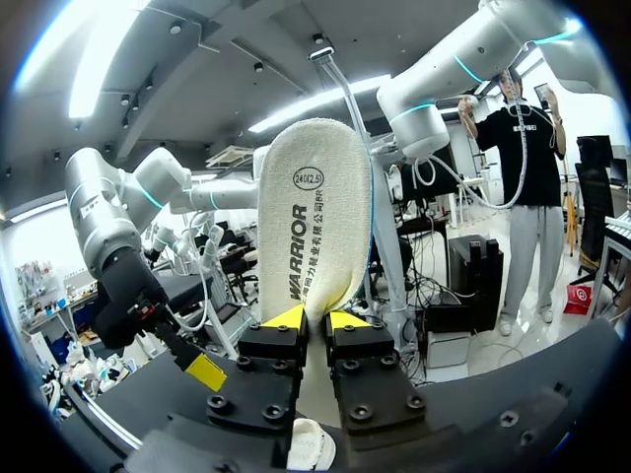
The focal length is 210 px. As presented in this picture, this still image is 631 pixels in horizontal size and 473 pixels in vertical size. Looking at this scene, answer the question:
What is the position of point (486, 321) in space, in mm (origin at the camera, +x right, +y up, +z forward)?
(1110, -592, 932)

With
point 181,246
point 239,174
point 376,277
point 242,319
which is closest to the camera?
point 181,246

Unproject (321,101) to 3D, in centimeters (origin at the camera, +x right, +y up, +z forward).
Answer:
(7.7, 225.5, 309.3)

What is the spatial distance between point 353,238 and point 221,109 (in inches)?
175.84

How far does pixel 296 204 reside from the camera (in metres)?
0.107

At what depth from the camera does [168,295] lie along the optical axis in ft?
3.428

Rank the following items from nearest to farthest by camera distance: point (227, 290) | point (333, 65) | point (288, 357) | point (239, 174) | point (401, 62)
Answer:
point (288, 357) → point (333, 65) → point (227, 290) → point (401, 62) → point (239, 174)

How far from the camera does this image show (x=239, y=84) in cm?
271.4

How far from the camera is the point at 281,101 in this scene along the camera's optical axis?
3.752 metres

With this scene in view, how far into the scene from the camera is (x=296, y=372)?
0.222ft

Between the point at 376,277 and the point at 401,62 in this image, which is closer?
the point at 376,277

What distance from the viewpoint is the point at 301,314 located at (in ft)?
0.328

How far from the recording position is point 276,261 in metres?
0.112

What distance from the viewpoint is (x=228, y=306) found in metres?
1.703

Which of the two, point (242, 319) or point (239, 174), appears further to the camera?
point (239, 174)

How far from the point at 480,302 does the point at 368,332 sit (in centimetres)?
134.0

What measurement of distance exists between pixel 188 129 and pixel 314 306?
4939 millimetres

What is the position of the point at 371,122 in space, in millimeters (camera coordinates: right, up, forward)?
(1441, 2924, 4920)

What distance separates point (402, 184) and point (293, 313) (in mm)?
943

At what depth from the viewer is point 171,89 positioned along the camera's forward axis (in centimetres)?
199.3

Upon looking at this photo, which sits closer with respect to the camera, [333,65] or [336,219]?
[336,219]

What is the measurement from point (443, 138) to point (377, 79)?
3197mm

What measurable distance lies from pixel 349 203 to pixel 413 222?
1.300 metres
